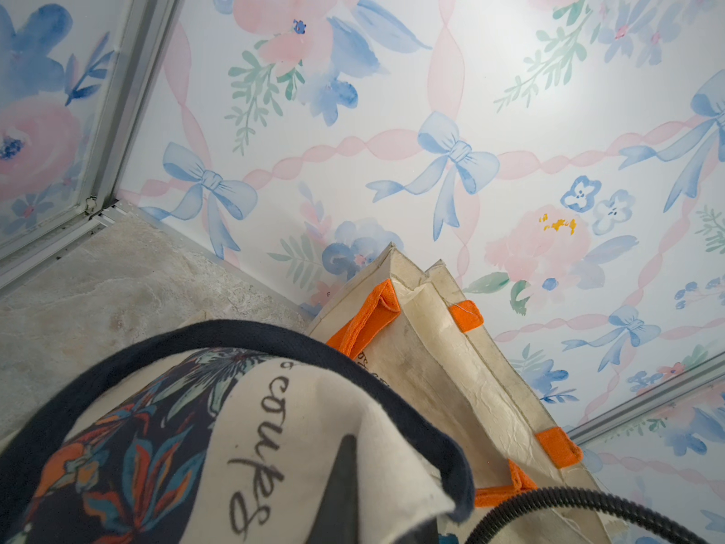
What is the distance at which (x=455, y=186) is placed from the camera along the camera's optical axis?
49.9cm

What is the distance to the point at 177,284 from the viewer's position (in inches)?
16.82

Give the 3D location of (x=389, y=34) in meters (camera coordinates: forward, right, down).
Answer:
(0.392, 0.035, -0.283)

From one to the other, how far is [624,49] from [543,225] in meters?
0.242

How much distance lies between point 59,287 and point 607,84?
0.730 metres

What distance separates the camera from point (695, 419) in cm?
71.1

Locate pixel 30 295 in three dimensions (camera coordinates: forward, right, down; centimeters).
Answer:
(30.4, -33.6, 2.2)

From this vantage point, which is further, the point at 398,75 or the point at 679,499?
the point at 679,499

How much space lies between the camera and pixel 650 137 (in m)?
0.475

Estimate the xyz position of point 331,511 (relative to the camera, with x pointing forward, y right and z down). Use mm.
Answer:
(62, -7, 47)

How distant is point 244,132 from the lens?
442 millimetres

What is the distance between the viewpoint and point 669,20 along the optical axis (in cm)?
40.1

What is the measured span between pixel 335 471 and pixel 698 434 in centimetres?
103.9

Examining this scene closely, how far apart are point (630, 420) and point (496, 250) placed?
25.32 inches

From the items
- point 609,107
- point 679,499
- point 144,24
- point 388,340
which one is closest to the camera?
point 388,340

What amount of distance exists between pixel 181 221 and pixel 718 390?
1199 millimetres

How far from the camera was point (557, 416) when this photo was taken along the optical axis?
826 mm

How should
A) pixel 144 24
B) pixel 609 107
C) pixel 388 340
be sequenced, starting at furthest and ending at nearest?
pixel 609 107 → pixel 144 24 → pixel 388 340

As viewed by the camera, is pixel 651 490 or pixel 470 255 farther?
pixel 651 490

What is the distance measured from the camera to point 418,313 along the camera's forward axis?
38.9 centimetres

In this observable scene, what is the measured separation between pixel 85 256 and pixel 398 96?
44.4 centimetres

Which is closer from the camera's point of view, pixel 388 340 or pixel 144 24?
pixel 388 340

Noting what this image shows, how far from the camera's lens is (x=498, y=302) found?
62.3cm
